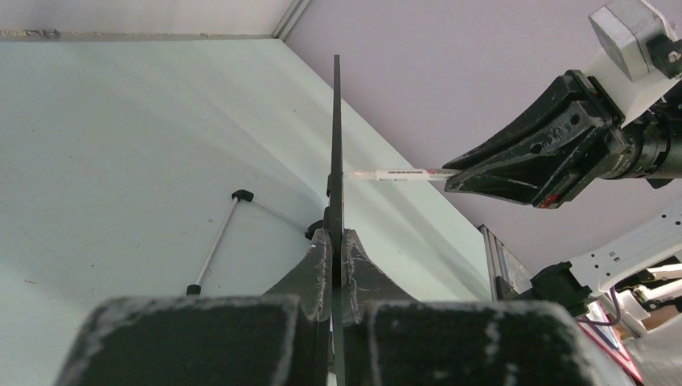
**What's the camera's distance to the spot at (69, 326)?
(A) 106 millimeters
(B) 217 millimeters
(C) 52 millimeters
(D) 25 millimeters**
(B)

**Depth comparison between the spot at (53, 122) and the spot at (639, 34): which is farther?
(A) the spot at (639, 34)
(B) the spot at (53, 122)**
(B)

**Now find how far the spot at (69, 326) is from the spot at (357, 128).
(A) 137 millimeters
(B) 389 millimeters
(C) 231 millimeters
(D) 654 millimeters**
(D)

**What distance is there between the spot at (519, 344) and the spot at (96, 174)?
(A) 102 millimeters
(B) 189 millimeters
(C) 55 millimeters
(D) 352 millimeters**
(D)

